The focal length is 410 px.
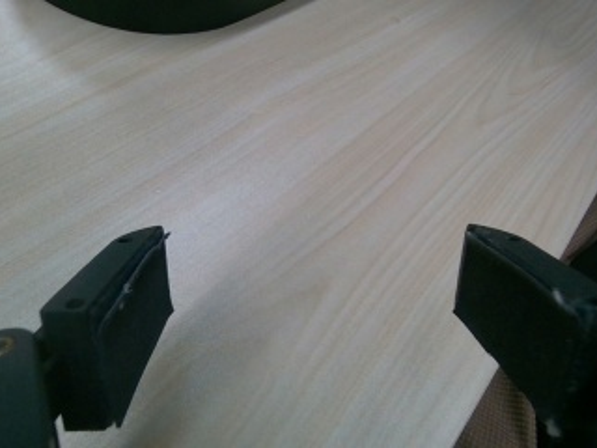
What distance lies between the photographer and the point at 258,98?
19.0 cm

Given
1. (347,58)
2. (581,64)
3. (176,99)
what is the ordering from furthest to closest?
(581,64)
(347,58)
(176,99)

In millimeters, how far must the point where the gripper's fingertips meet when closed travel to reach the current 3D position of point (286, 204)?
57

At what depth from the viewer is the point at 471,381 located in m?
0.16

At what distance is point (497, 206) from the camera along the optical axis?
20.3 cm

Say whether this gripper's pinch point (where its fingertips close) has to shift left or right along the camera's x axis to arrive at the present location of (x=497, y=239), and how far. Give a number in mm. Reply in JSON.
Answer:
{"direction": "right", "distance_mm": 40}

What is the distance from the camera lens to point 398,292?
166 mm

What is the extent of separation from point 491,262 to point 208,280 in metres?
0.09

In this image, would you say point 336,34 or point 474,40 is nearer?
point 336,34

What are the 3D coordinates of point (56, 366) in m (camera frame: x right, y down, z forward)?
(-0.039, 0.023, 0.063)

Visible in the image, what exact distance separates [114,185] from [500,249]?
5.10 inches

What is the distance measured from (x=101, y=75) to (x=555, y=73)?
27.7cm

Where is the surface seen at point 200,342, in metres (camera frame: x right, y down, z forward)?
(-0.033, 0.040, 0.134)

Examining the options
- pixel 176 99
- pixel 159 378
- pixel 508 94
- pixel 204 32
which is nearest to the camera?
pixel 159 378

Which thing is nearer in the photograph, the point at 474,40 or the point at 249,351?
the point at 249,351

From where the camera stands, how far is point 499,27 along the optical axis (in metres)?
0.28

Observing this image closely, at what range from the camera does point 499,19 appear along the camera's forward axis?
0.939 ft

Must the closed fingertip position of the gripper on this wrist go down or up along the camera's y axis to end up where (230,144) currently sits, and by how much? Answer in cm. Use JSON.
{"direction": "up", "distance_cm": 4.2}

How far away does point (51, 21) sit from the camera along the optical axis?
173 mm

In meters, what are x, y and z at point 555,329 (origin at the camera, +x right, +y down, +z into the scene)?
(0.043, 0.018, 0.071)

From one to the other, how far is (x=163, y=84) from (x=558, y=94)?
0.24 meters

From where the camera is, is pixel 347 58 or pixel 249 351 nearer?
pixel 249 351

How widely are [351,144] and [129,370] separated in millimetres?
147

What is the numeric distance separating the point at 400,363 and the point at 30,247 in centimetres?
13.7

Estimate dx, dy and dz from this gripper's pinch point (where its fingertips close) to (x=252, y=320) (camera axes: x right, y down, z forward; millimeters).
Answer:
(-19, 26, 29)

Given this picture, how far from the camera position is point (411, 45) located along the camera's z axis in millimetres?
243

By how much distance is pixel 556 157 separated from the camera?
0.770ft
